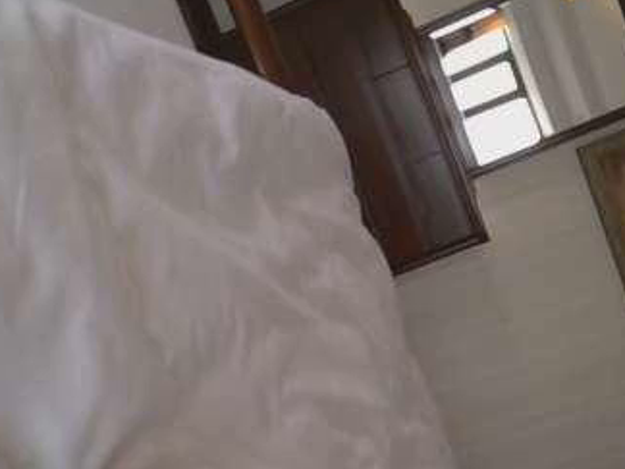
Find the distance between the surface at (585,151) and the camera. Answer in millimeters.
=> Roughly 3328 millimeters
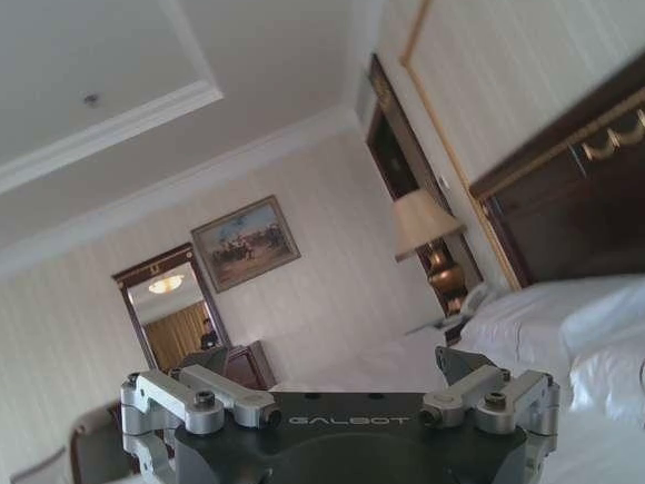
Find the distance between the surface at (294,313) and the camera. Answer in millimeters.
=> Roughly 3640 millimeters
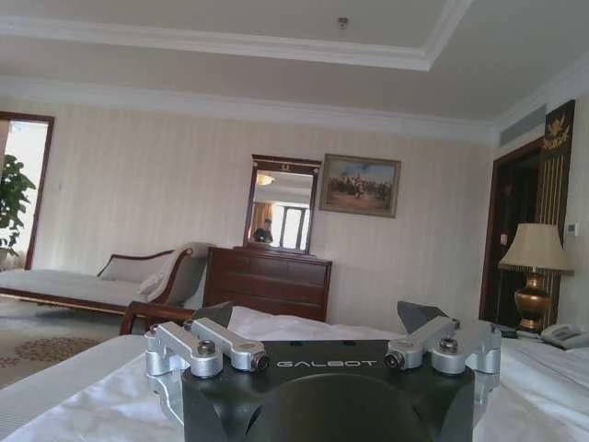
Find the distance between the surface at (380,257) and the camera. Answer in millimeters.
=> Roughly 3686 millimeters
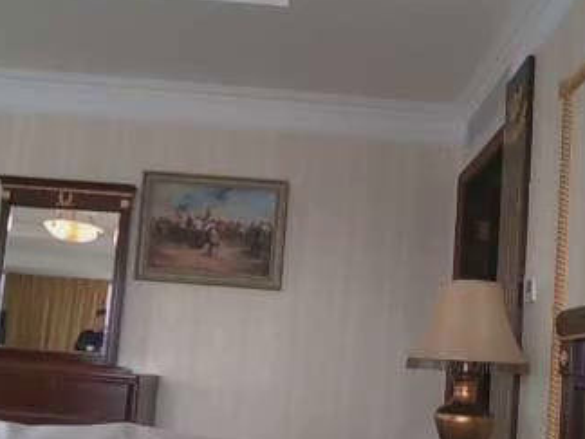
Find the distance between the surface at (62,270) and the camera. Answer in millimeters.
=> Roughly 3745 millimeters
